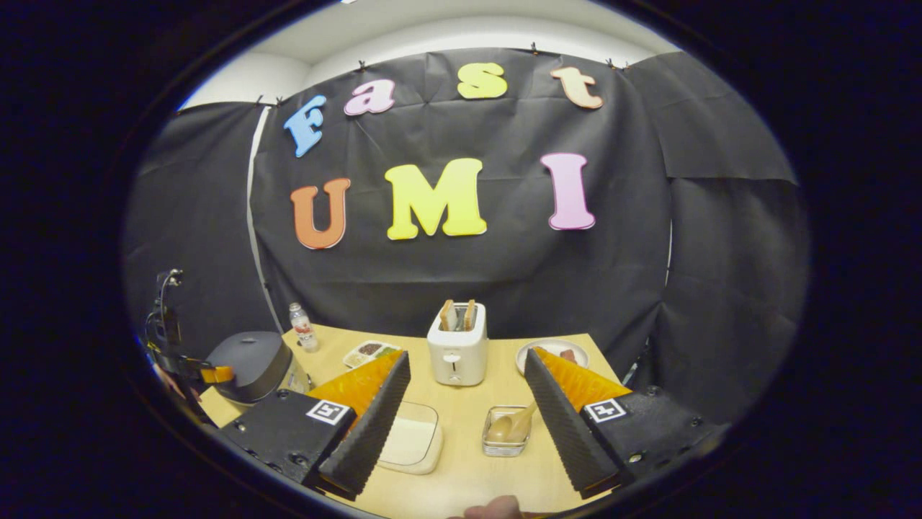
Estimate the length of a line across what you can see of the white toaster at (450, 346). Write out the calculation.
Physical span ≈ 12.9 cm
Endpoints: (428, 348), (487, 343)
Apparent span = √((487 − 428)² + (348 − 343)²) = 59 px
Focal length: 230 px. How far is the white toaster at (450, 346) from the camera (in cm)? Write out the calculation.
Distance = focal length × physical span / apparent span = 230 × 12.9 / 59 = 50.3 cm
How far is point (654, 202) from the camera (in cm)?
65.7
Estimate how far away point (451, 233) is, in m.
0.79
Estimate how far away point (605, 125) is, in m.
0.63
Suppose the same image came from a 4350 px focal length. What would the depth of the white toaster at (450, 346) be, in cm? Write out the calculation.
Distance = focal length × physical span / apparent span = 4350 × 12.9 / 59 = 951.1 cm
